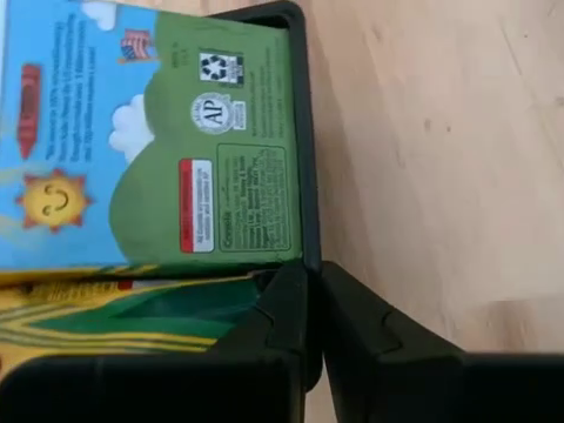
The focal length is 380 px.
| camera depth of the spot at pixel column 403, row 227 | 14 cm. |
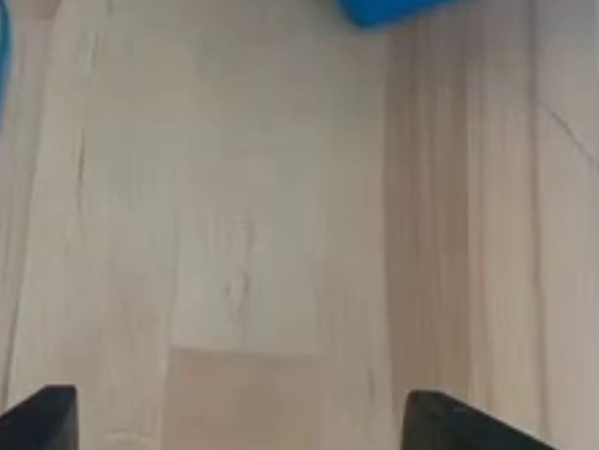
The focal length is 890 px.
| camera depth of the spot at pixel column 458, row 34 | 31 cm. |
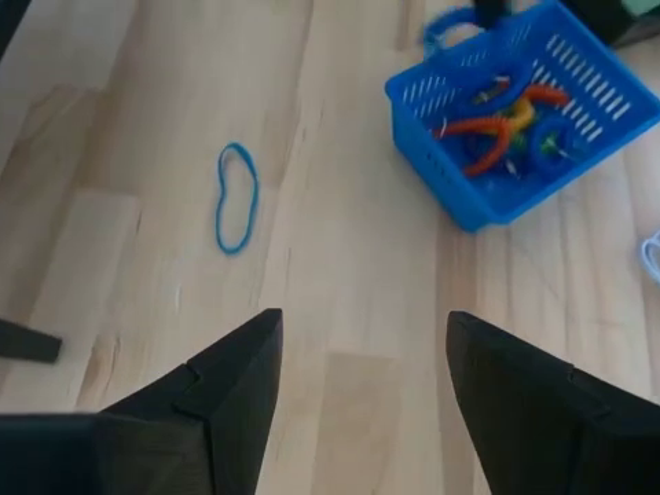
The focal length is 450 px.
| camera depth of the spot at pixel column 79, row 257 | 28 cm. |
